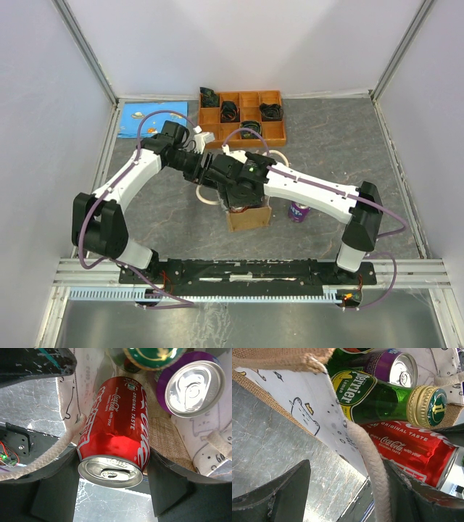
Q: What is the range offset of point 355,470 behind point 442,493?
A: 10.8in
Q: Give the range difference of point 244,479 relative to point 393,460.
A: 1.9in
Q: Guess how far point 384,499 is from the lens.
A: 4.2in
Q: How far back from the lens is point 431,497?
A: 2.9in
